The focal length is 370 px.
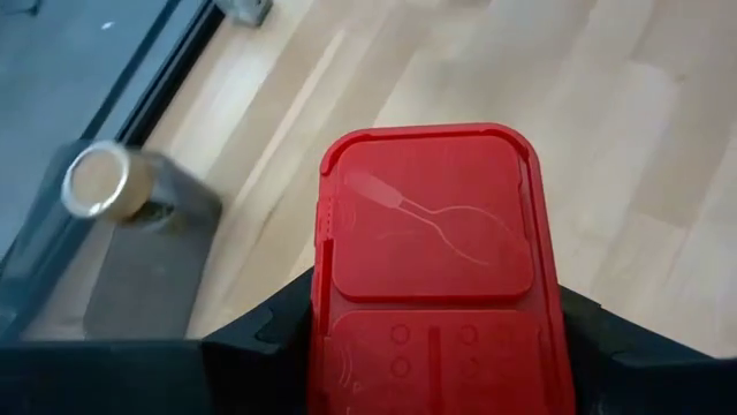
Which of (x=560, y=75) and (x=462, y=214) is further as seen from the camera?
(x=560, y=75)

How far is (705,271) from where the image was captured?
28.1 centimetres

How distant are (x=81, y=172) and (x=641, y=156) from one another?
450 mm

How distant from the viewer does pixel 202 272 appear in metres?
0.37

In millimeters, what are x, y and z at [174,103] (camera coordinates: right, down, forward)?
(-230, -126, 432)

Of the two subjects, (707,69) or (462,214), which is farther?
(707,69)

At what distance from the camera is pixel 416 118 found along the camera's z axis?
0.36m

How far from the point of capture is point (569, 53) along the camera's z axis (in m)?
0.34

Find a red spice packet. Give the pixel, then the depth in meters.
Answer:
(432,249), 0.071 meters

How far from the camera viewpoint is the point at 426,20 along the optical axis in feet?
1.27

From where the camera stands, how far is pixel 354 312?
0.225ft

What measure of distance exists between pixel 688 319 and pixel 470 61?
11.09 inches

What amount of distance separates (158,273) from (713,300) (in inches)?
17.64

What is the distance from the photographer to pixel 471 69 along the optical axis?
1.188 feet

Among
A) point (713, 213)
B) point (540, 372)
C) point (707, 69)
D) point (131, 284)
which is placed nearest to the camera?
point (540, 372)

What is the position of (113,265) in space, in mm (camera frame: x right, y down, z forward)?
(-271, 57, 388)

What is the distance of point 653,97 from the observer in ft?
1.05
